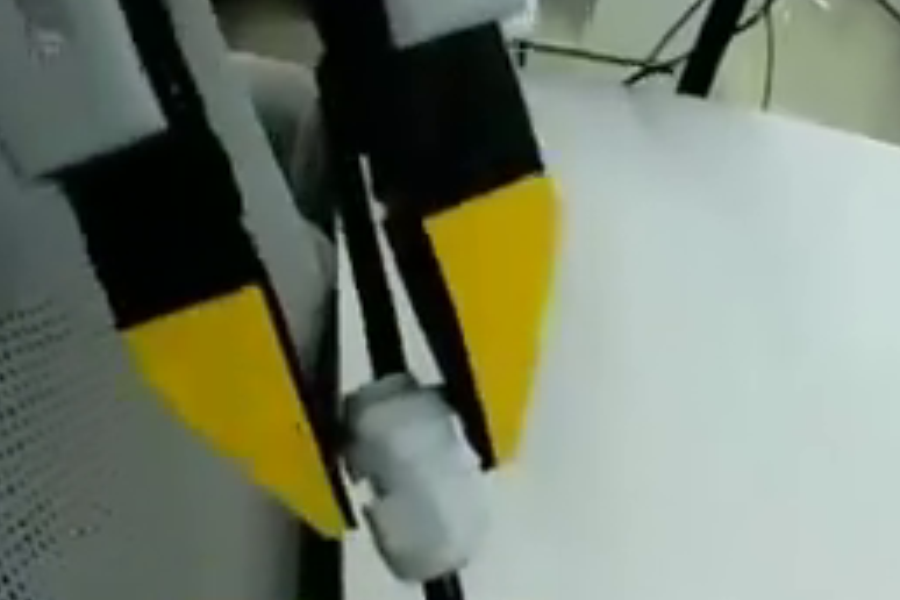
At its longest, the gland measures roughly 3.1 centimetres.
In reality, the gland is 1.7 centimetres wide.
